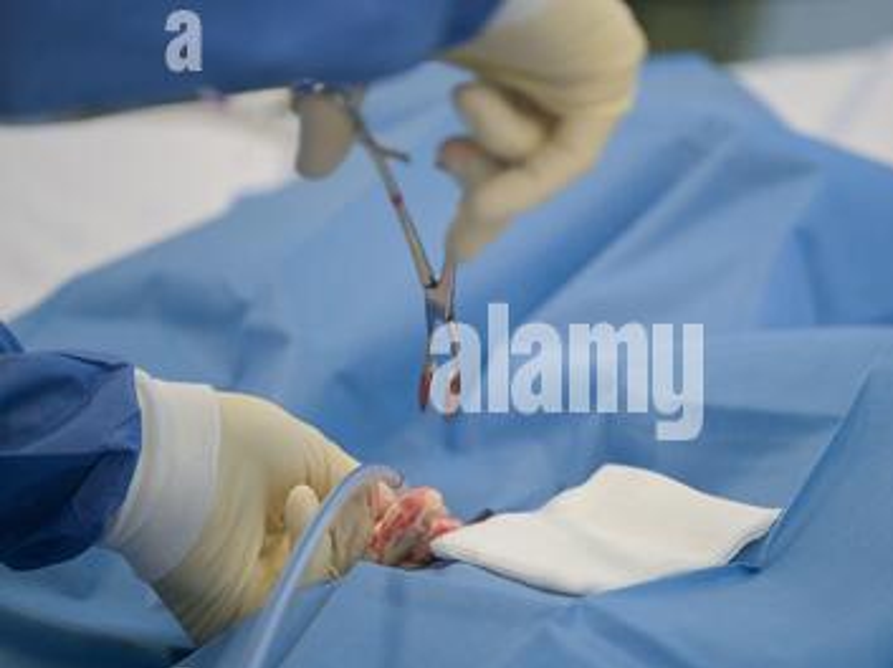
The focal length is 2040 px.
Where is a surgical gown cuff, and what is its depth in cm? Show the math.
Pixel: (168, 476)
Opposite edges: (147, 580), (185, 385)
Size in pixels = sqrt((185 - 147)^2 + (580 - 385)^2) = 199 px
Actual size ≈ 8.5 cm
Distance = focal length * actual size / size in pixels = 2040 * 8.5 / 199 = 87.1 cm
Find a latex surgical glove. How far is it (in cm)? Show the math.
Pixel: (228, 502)
Opposite edges: (140, 373), (274, 583)
Size in pixels = sqrt((274 - 140)^2 + (583 - 373)^2) = 249 px
Actual size ≈ 10.9 cm
Distance = focal length * actual size / size in pixels = 2040 * 10.9 / 249 = 89.3 cm
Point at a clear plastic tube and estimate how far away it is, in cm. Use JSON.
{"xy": [279, 606], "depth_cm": 82.4}
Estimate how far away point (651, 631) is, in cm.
82.3
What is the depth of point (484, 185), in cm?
90.2
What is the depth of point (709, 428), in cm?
100.2
